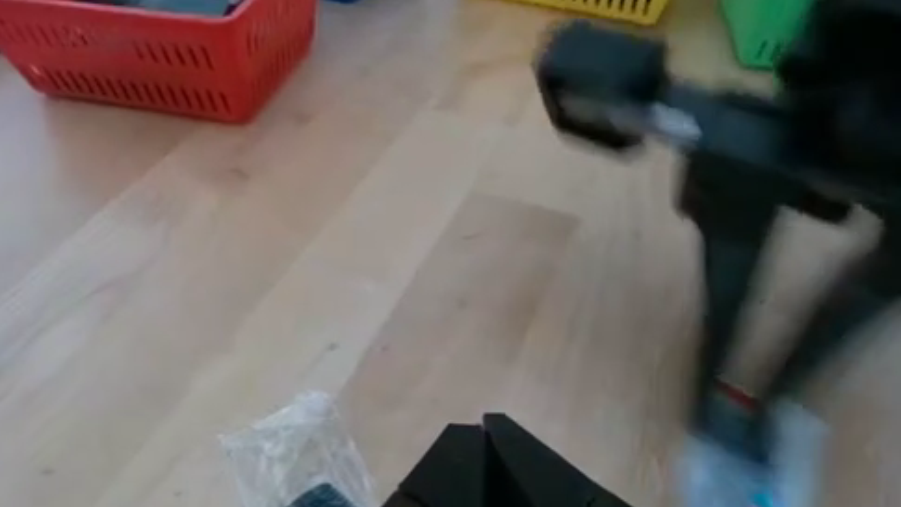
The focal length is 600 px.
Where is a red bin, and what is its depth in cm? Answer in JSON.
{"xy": [182, 64], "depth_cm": 26.7}
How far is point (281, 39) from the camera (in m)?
0.298
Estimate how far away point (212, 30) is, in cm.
24.7
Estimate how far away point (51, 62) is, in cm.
28.9
